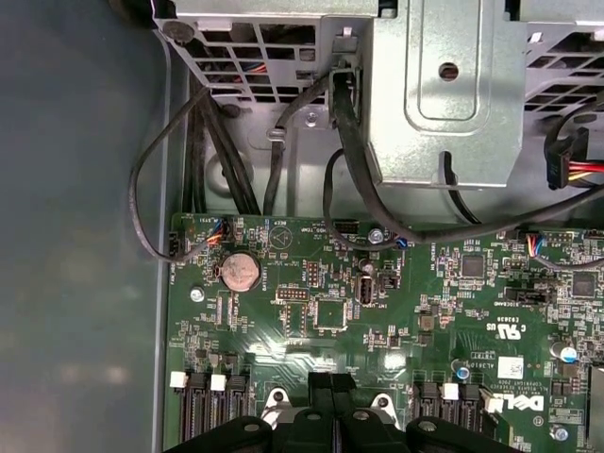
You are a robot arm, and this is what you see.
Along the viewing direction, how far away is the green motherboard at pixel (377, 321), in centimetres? 19.9 cm.
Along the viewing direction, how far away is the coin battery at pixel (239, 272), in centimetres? 19.5 cm.
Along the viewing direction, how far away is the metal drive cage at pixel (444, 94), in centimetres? 11.6 cm.
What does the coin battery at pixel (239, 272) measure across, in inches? 0.9 in.
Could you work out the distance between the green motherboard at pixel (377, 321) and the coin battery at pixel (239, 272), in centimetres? 7.8 cm.
